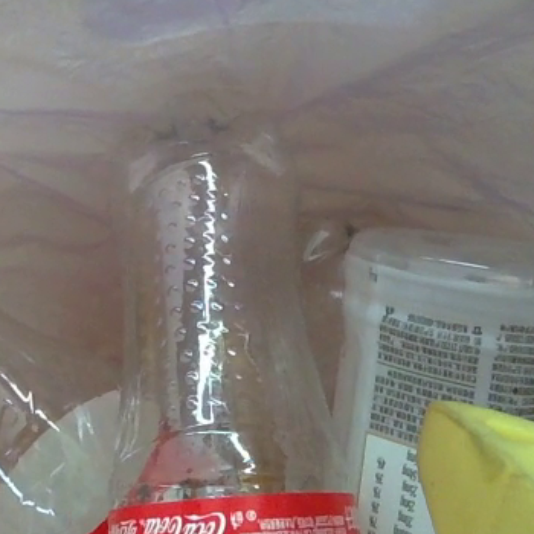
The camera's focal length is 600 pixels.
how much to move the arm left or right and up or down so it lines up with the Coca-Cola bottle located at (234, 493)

right: 0.011 m / down: 0.042 m

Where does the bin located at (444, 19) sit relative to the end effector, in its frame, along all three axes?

right: 0.052 m / up: 0.054 m / forward: 0.057 m

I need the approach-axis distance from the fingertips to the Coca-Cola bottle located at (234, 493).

0.022 m

